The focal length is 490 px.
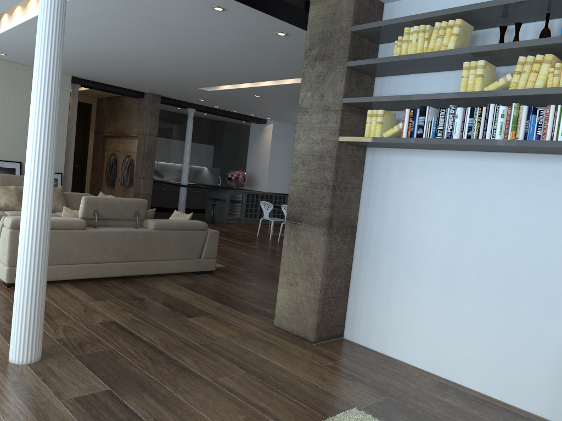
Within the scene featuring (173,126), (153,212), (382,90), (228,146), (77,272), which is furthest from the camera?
(228,146)

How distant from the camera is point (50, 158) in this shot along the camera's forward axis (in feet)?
10.3

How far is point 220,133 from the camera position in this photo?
15631 millimetres

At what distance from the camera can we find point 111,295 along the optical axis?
4.99 meters

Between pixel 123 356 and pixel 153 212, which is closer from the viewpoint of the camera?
pixel 123 356

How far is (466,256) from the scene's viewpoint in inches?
143

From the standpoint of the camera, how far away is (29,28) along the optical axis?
6510 millimetres

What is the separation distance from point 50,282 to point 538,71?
16.1ft

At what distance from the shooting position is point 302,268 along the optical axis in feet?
14.0

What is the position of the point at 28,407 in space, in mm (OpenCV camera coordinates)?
(-1368, 1068, 2641)

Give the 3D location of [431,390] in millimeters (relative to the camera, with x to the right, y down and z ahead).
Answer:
(1074, 1286, 3471)

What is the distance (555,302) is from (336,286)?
67.1 inches

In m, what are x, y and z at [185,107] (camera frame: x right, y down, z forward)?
(-2.42, -2.61, 12.36)

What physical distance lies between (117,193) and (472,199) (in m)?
10.4

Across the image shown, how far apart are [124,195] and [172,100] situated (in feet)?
8.69

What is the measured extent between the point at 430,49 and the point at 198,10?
2.59m

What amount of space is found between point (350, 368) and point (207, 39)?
4.33 m

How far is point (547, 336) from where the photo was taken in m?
3.22

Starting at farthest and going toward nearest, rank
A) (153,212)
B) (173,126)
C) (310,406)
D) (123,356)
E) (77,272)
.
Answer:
(173,126) → (153,212) → (77,272) → (123,356) → (310,406)

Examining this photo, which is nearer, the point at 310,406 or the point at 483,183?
the point at 310,406

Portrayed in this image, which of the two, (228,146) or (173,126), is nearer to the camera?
(173,126)

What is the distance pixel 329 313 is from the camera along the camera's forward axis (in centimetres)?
425

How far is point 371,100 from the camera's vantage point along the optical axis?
3.82m
